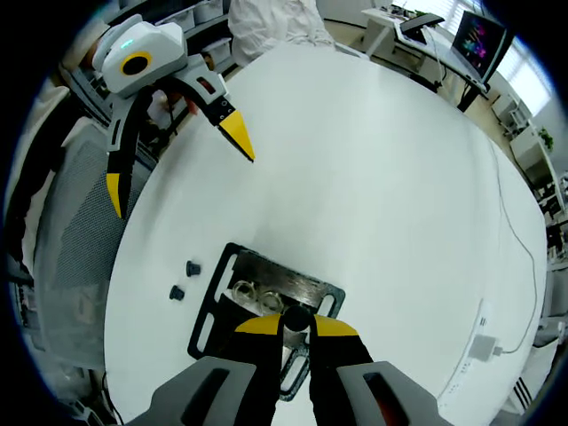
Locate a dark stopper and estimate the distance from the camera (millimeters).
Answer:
[295,319], 113 millimeters

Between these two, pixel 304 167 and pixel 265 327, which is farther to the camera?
pixel 304 167

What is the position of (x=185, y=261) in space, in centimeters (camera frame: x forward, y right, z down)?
(19.1, -12.6, 4.2)

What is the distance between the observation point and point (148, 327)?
0.168 metres

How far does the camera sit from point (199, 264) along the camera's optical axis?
191mm

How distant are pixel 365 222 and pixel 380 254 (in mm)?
40

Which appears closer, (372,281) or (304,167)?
(372,281)

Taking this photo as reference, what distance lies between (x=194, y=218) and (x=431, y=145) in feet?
1.224

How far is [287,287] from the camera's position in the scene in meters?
0.144

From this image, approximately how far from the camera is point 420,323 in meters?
0.169

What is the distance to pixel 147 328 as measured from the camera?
0.167 metres

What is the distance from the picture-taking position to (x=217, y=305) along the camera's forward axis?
0.143 m

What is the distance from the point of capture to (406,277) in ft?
0.605

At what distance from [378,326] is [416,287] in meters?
0.066

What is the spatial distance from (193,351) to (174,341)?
3.3 centimetres

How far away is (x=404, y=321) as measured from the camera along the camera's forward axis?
6.74 inches

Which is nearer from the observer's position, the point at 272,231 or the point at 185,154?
the point at 272,231

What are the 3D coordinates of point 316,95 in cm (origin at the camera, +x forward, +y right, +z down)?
(25.5, 3.7, -21.3)
